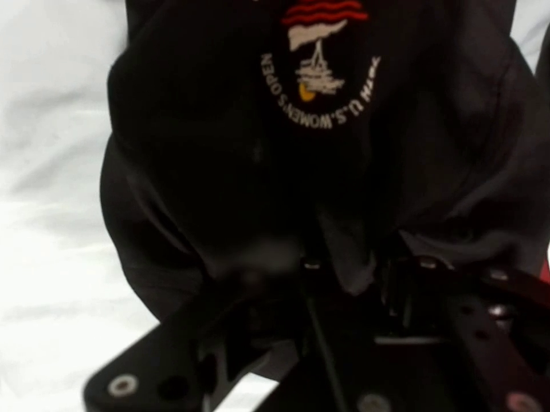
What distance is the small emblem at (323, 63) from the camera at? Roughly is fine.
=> Around 17 cm
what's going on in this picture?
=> a black gripper is reaching over a dark fabric item with a u.s. women's open emblem, lying on a white surface.
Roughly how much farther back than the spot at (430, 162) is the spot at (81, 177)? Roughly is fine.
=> Around 9 cm
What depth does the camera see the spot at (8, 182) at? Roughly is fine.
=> Around 25 cm
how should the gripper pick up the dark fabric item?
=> pinch a loose fold of the fabric gently and lift slowly so it doesn't snag or pull at the stitching.
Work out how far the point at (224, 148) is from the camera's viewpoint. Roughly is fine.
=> Around 16 cm
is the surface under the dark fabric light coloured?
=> yes, it's a white surface.
